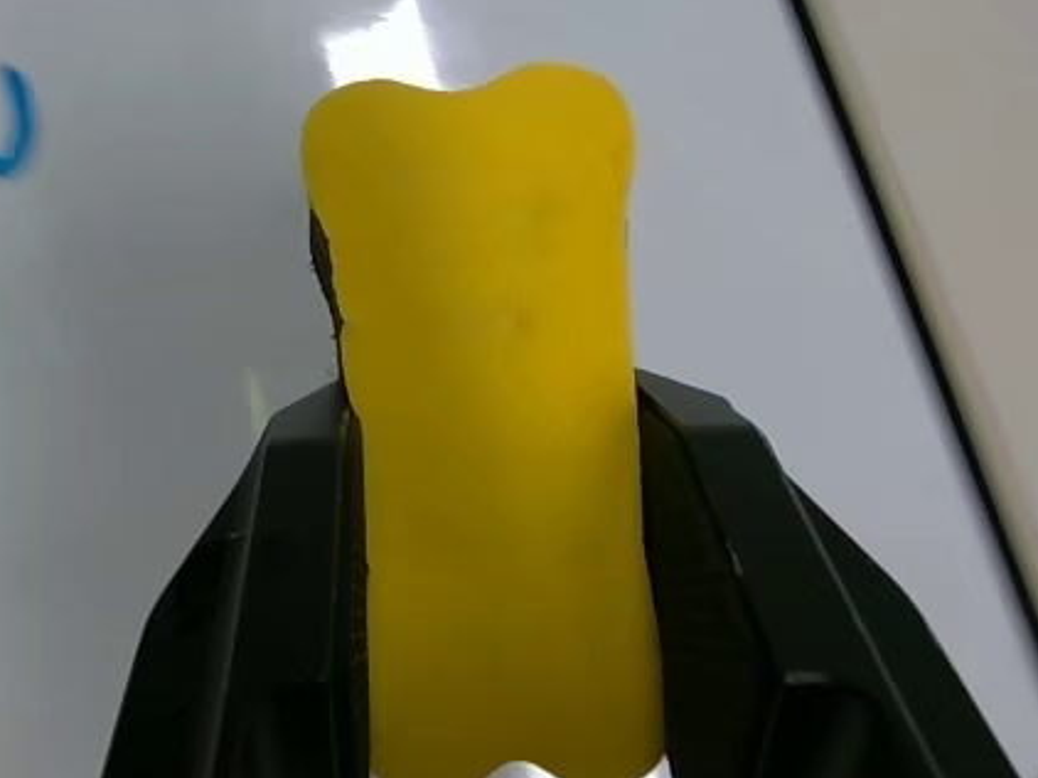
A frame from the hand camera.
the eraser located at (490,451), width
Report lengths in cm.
2.4 cm
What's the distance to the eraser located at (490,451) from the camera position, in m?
0.084 m
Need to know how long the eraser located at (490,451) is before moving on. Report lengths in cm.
6.1 cm
